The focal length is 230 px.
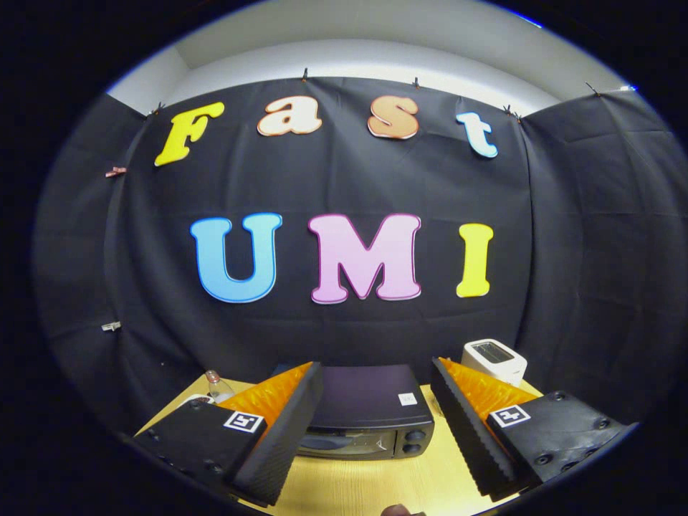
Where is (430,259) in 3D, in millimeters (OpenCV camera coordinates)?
(303, 7, 776)

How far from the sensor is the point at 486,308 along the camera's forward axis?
79.4 cm

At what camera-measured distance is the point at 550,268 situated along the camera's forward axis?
28.34 inches

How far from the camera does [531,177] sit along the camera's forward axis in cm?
78.2

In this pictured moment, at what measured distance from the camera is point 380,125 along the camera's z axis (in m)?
0.749

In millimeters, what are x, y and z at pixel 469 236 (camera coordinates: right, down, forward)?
(470, -98, 781)

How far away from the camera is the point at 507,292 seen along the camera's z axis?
0.797m

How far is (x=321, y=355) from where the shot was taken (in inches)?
30.20

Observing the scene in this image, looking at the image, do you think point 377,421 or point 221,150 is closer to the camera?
point 377,421

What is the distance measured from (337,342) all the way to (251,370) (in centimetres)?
39.2

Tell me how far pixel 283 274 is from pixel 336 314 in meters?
0.238

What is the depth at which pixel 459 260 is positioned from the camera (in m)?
0.781

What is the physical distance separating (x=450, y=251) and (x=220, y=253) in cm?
83.2

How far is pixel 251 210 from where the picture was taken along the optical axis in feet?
2.443

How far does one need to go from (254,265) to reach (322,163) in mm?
469

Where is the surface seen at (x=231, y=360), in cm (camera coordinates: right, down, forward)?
(-46.8, 45.8, 75.1)

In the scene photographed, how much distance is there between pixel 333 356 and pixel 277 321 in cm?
24.7

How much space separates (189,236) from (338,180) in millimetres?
611

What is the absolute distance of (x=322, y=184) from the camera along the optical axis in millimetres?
755
